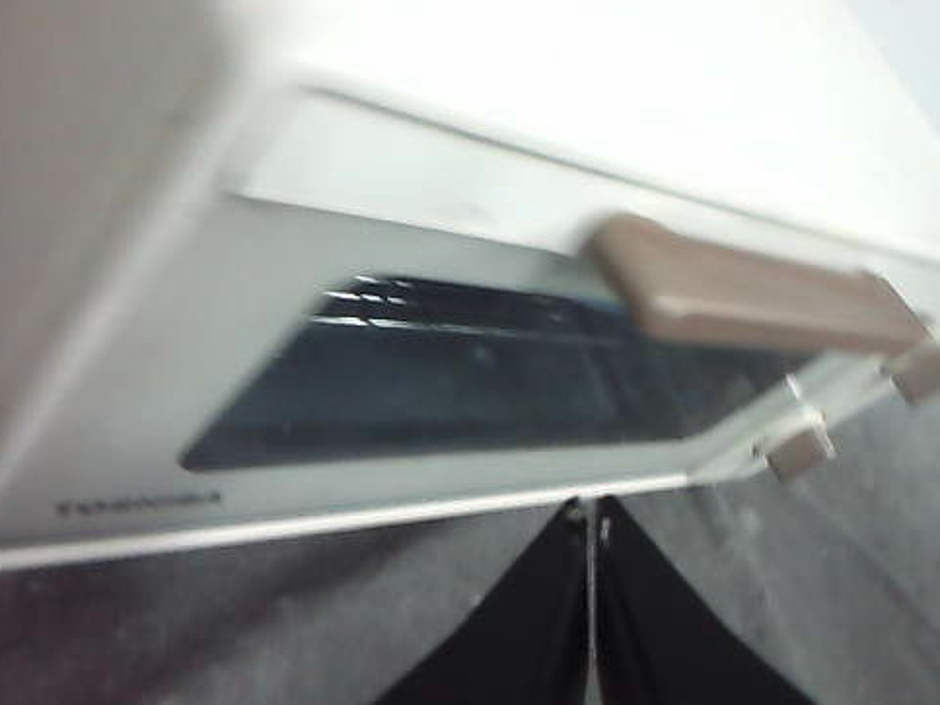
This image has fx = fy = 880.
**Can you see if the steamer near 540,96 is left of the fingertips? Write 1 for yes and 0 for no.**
1

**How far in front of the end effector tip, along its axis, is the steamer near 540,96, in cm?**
It's 5.4 cm.

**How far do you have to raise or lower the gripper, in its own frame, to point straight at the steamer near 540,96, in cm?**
Move the gripper 5.2 cm up.

